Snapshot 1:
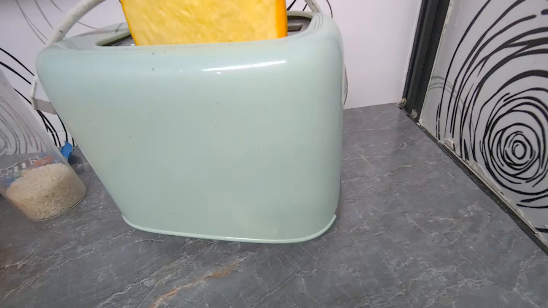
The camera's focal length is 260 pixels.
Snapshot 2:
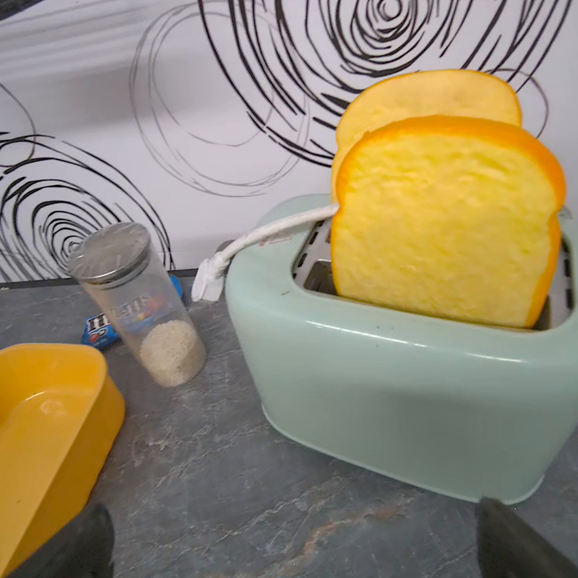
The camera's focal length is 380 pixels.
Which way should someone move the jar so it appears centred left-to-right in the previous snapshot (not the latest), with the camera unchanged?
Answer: Right
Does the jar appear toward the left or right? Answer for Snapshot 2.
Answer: Left
